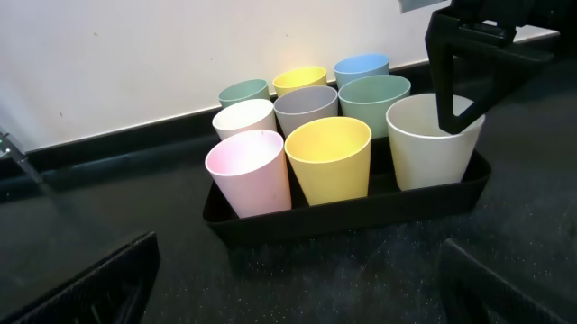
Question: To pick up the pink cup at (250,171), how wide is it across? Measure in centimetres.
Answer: The physical width of the pink cup at (250,171) comes out to 6.7 cm.

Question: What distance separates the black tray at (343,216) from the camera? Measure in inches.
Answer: In this image, the depth of the black tray at (343,216) is roughly 10.2 in.

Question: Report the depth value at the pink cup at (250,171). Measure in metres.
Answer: Seen from the camera, the pink cup at (250,171) lies at a depth of 0.242 m.

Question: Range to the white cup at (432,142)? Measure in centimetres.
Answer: Seen from the camera, the white cup at (432,142) lies at a depth of 23.4 cm.

